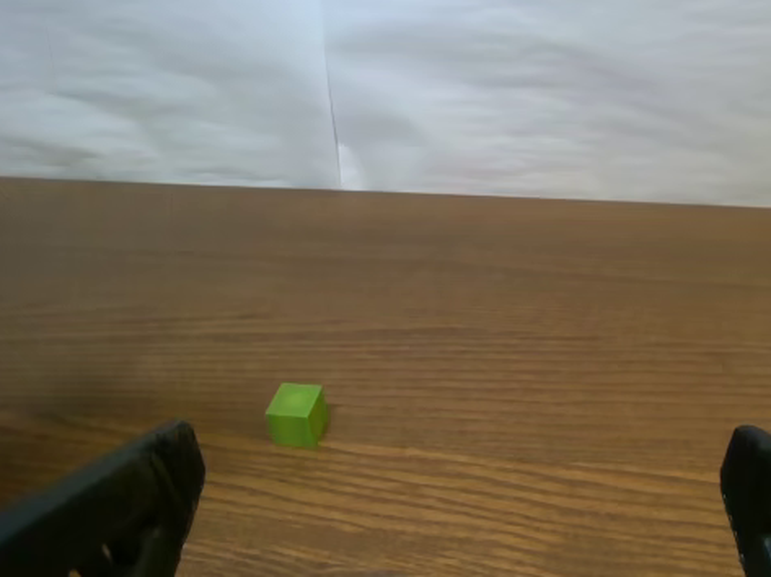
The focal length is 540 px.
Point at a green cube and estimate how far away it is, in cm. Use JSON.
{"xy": [295, 413], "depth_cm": 30.4}
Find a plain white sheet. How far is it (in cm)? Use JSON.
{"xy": [129, 85], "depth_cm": 62.8}
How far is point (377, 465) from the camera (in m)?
0.31
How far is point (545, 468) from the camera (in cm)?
30.5
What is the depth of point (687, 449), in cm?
31.5
